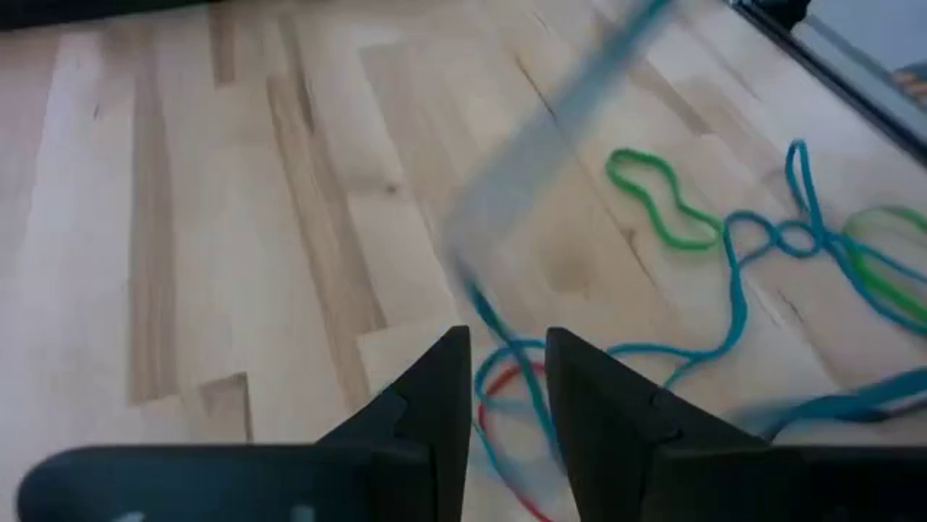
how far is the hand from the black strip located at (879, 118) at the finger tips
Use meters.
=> 0.309 m
